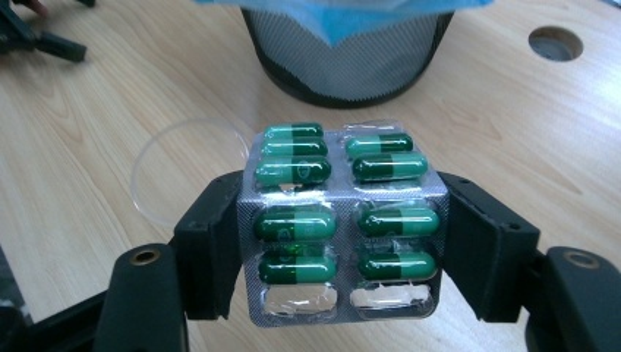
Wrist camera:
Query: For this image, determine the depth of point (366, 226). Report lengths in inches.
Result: 3.2 in
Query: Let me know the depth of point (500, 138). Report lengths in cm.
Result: 27.6 cm
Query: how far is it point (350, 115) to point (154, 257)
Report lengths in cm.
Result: 25.5 cm
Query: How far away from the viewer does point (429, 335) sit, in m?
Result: 0.218 m
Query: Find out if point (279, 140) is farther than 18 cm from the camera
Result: No
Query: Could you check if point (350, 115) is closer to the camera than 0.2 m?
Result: No
